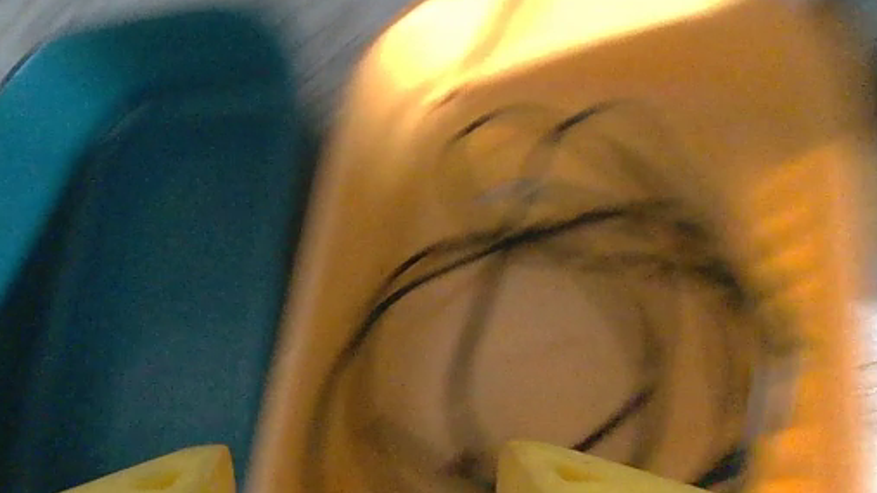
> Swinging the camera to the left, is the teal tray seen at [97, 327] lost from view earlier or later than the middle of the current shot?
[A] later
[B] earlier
A
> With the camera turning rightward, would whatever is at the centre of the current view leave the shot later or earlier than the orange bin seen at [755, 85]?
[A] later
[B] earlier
B
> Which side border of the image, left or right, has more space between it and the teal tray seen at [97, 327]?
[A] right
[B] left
A
